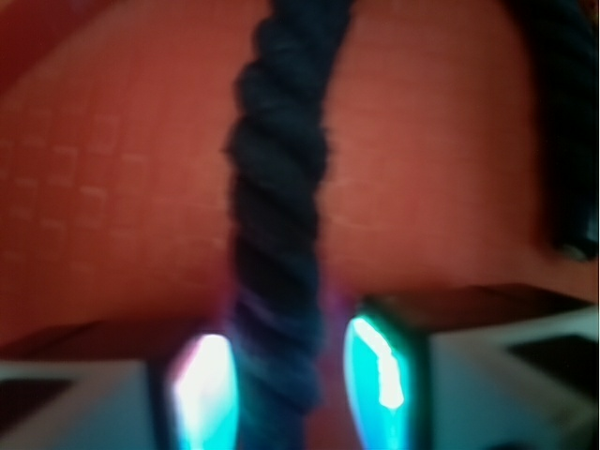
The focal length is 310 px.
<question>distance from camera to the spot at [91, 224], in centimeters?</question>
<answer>6.6 centimetres</answer>
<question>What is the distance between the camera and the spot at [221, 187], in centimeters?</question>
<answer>6.7 centimetres</answer>
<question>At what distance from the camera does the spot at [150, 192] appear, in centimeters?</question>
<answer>6.7 centimetres</answer>
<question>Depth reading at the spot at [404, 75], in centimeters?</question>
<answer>6.9 centimetres</answer>
